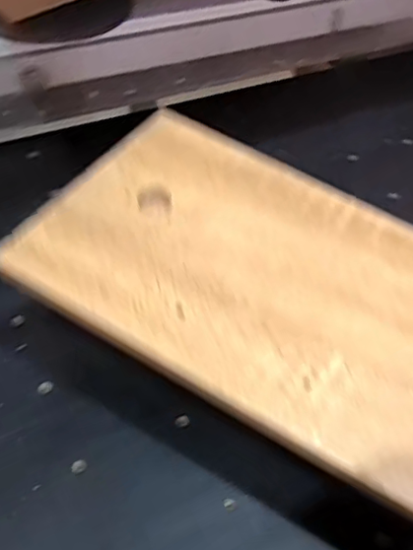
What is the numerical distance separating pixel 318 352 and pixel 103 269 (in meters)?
0.157

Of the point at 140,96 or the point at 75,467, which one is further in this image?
the point at 140,96

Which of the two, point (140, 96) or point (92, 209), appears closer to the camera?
point (92, 209)

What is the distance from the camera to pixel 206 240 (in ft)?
1.380

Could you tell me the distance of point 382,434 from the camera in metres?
0.326

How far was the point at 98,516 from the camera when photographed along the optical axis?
0.381m

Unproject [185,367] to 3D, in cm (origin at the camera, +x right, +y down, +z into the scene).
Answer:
(-1.2, 5.9, 35.4)

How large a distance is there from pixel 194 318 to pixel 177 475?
0.120 m

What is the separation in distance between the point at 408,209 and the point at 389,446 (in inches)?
14.13

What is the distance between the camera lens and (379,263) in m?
0.409

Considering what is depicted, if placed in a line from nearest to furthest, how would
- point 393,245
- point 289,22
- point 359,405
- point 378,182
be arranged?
point 359,405 < point 393,245 < point 378,182 < point 289,22

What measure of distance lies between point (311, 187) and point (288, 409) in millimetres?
192

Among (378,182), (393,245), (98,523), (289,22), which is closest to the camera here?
(98,523)

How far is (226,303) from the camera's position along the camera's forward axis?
38.6 centimetres

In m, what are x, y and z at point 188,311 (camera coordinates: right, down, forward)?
(-0.011, 0.026, 0.382)

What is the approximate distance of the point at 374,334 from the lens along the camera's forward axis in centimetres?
37.2

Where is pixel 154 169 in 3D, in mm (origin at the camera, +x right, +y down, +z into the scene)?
(-39, -79, 465)

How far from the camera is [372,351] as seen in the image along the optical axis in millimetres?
363

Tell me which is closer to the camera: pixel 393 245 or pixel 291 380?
pixel 291 380

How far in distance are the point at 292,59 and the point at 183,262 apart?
459 mm

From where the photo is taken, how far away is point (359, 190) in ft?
2.109

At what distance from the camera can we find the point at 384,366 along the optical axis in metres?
0.356

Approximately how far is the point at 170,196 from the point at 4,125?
28.2 cm
